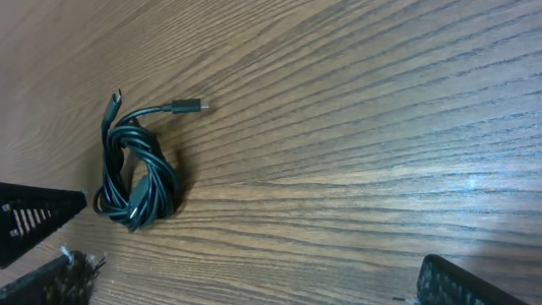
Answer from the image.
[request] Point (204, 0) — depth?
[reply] From the lens, point (204, 0) is about 30.0 cm away.
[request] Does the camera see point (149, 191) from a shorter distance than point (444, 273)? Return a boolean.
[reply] False
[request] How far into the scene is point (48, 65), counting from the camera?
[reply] The z-distance from the camera to point (48, 65) is 51.1 cm.
